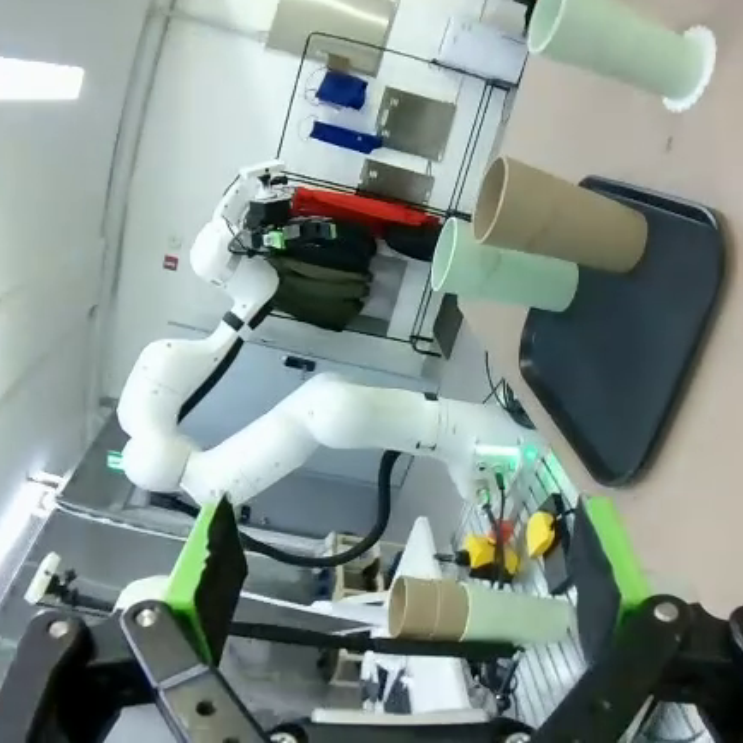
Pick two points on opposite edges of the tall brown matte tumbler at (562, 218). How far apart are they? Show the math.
Physical span ~ 6.9 cm
Edges: (554, 255), (570, 183)
Span in the image = sqrt((570 - 554)**2 + (255 - 183)**2) = 74 px
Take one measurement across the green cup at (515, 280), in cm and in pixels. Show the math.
Physical span ~ 17.0 cm
Edges: (436, 250), (570, 302)
Span in the image = sqrt((570 - 436)**2 + (302 - 250)**2) = 144 px
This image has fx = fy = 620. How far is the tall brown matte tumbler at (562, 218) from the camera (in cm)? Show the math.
Depth = focal length * physical span / span in the image = 620 * 6.9 / 74 = 57.8 cm
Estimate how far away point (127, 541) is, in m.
3.468
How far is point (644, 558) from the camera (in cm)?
46.1
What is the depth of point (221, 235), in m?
1.063
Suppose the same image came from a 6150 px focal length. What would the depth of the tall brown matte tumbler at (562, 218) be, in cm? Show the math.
Depth = focal length * physical span / span in the image = 6150 * 6.9 / 74 = 573.4 cm
